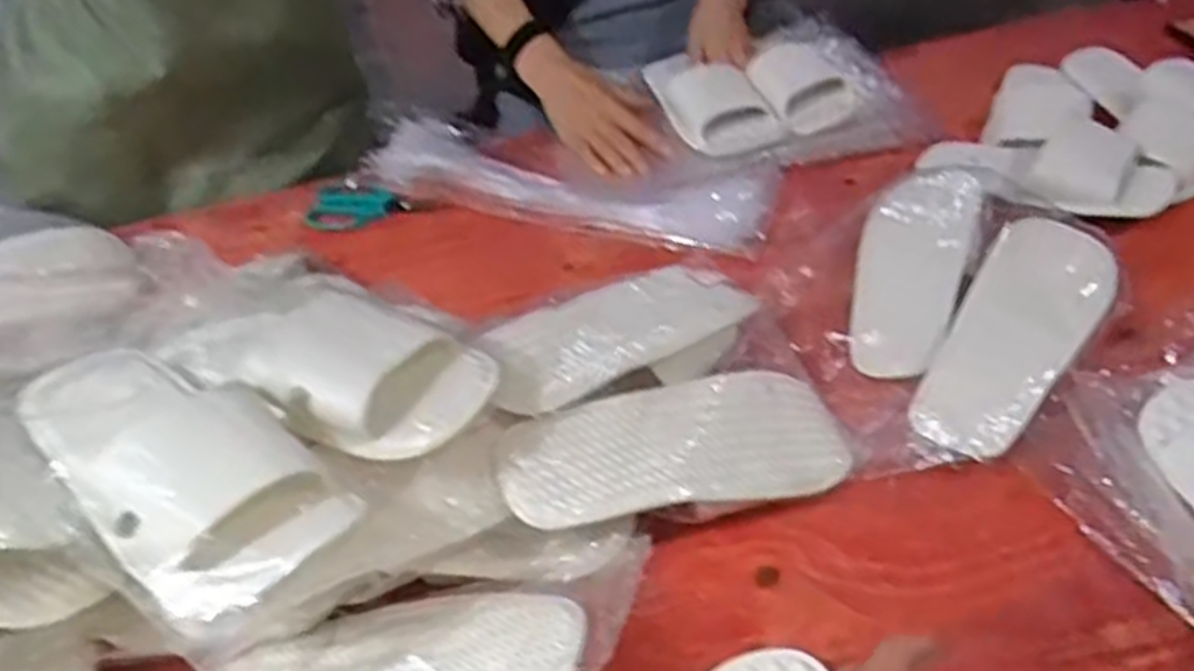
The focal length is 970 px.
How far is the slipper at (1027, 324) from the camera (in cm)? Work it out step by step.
Opposite edges: (1080, 227), (953, 453)
True span parallel to the image plane ≈ 20.8 cm
Span in pixels = √((1080 - 953)² + (453 - 227)²) = 259 px
Depth = focal length · true span / span in pixels = 970 · 20.8 / 259 = 77.9 cm
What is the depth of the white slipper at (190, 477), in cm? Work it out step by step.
Opposite edges: (63, 364), (256, 606)
True span parallel to the image plane ≈ 18.1 cm
Span in pixels = √((256 - 63)² + (606 - 364)²) = 310 px
Depth = focal length · true span / span in pixels = 970 · 18.1 / 310 = 56.6 cm
